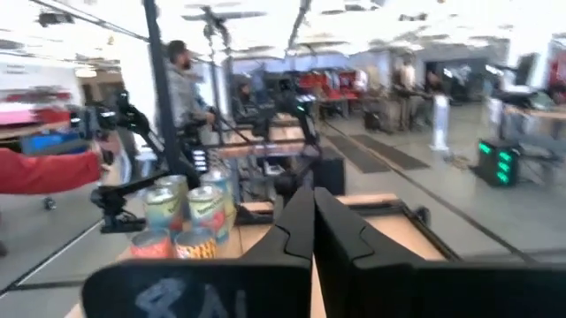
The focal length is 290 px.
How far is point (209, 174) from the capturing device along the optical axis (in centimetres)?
66.6

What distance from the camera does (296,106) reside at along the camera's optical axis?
0.86m

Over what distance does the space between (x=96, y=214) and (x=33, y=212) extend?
0.91 metres

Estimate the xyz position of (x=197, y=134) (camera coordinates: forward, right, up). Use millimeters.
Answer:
(2361, -707, 193)

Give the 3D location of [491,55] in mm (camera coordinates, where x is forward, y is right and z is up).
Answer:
(5185, 3839, 1893)

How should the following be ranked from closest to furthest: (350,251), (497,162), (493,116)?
(350,251)
(497,162)
(493,116)

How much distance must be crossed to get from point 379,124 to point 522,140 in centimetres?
265.8

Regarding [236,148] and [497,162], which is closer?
[236,148]

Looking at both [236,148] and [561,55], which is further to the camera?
[561,55]

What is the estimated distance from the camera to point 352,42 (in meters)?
5.41

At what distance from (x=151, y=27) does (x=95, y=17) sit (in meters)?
4.38

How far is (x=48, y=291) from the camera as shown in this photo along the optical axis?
2031 millimetres

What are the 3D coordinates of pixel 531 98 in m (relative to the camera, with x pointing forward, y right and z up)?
(3.378, 2.979, 0.713)

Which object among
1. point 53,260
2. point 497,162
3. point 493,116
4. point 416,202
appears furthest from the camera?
point 493,116

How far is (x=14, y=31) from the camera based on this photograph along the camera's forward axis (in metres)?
4.02

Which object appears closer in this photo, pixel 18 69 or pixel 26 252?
pixel 26 252

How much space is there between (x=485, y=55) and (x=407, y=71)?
1.38 meters

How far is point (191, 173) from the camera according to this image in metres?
0.90

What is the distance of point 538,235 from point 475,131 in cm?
363.2

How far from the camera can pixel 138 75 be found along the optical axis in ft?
14.98

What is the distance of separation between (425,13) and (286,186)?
5.54 meters

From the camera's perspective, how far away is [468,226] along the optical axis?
8.060ft

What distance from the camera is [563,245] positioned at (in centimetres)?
210.9
